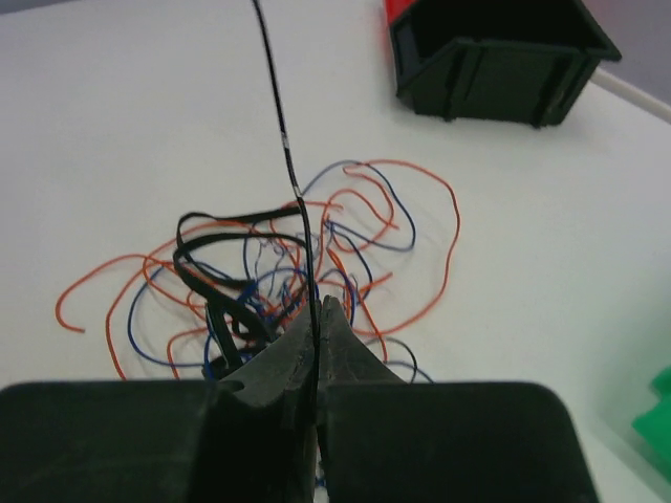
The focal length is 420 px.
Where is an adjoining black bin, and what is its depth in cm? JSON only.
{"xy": [499, 60], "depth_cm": 34.0}
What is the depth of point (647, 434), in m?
0.20
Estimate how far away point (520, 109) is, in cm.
38.6
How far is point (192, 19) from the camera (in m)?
0.47
